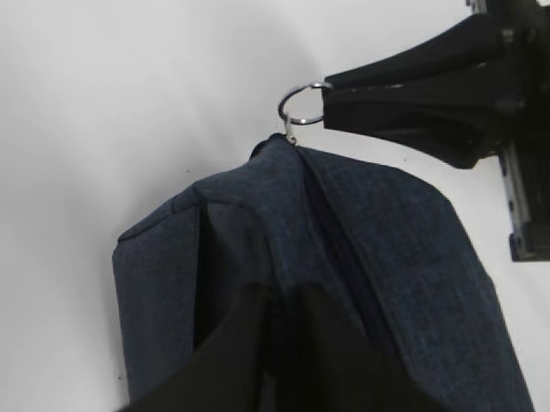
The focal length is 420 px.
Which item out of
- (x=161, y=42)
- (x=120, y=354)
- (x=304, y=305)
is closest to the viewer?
(x=304, y=305)

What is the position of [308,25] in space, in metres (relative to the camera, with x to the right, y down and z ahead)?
(0.034, -0.168, 0.428)

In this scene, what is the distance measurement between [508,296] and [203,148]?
12.16 inches

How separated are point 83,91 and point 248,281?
0.980 ft

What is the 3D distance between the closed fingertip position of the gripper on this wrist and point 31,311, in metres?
0.262

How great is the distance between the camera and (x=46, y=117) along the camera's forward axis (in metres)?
0.347

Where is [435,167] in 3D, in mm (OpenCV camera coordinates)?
(156, -24, 414)

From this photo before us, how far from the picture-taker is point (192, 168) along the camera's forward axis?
360 mm

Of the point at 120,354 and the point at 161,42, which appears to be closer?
the point at 120,354

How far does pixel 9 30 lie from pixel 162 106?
5.58 inches

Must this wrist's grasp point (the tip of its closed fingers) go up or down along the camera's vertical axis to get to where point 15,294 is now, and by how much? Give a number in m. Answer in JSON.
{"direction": "down", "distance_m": 0.042}

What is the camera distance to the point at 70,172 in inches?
13.32

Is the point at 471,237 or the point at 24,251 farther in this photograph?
the point at 471,237

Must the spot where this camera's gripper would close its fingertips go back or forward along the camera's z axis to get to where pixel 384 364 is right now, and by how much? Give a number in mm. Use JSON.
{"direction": "back", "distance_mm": 43}

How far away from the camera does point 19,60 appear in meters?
0.355

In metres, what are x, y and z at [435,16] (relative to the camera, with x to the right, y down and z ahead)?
(0.176, -0.192, 0.468)

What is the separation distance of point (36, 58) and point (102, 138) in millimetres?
89

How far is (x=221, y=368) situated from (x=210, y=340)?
11mm

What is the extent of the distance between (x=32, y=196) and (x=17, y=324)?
9.5 centimetres

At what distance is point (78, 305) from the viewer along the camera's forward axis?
0.313 meters

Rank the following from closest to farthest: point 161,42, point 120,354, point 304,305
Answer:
point 304,305
point 120,354
point 161,42

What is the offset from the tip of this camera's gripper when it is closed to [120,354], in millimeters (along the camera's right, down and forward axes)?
(-115, 87, 190)

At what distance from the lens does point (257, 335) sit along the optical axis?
8.8cm

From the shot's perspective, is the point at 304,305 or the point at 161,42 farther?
the point at 161,42

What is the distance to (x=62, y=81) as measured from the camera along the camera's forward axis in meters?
0.358

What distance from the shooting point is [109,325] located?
314 mm

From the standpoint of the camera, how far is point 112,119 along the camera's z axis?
358mm
